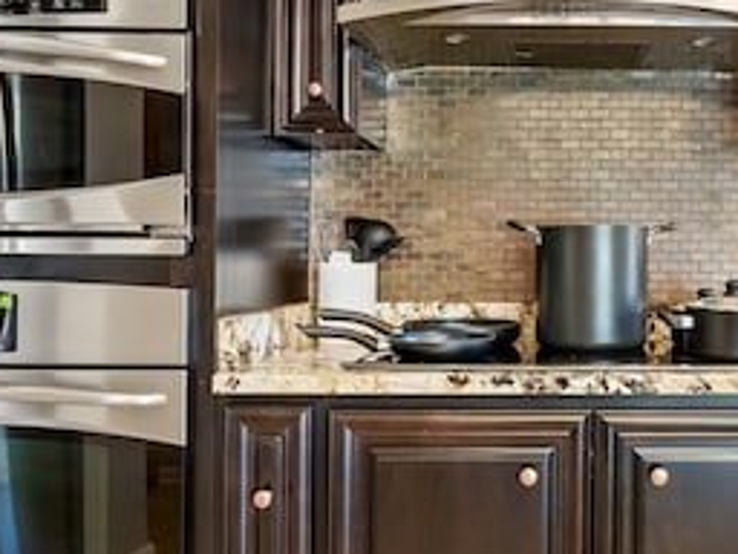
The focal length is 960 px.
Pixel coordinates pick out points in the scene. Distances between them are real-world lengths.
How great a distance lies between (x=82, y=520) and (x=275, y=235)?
2.22 ft

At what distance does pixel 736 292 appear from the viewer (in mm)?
1902

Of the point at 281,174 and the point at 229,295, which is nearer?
the point at 229,295

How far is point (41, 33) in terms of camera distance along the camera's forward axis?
71.2 inches

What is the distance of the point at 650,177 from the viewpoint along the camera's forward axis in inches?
88.2

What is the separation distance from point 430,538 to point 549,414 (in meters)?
0.30

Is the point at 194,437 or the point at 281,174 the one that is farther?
the point at 281,174

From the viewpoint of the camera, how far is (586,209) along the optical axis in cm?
227

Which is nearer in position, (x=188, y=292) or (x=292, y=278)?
(x=188, y=292)

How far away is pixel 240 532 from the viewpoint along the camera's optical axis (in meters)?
1.77

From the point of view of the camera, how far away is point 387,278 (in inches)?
93.2

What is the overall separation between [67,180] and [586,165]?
114 cm

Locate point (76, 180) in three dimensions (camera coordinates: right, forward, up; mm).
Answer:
(-491, 1801, 169)

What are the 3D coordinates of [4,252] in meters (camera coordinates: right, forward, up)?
(-0.61, 1.82, 0.04)

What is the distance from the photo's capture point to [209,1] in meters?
1.78

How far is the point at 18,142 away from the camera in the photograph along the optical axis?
1.81 metres

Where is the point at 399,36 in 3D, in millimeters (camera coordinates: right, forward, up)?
(71, 2020, 504)

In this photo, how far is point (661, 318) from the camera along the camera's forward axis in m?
1.99

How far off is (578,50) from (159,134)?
891mm

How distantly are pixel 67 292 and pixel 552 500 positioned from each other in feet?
3.01

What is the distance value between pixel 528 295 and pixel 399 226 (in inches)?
14.1
